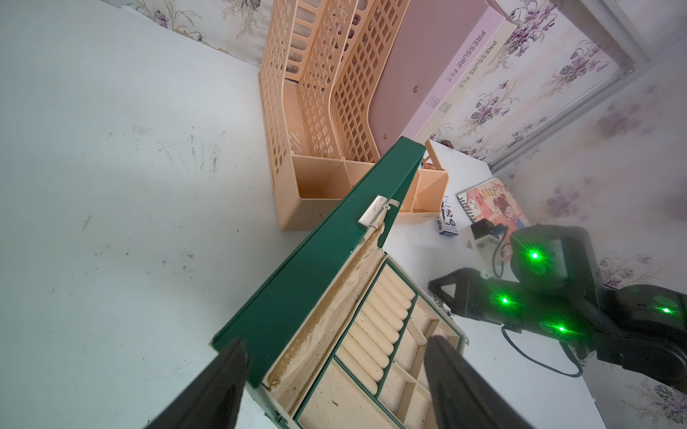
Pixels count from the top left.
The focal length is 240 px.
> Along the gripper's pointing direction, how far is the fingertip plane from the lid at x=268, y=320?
2.0 cm
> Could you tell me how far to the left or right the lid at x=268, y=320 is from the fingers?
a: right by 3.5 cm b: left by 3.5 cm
b
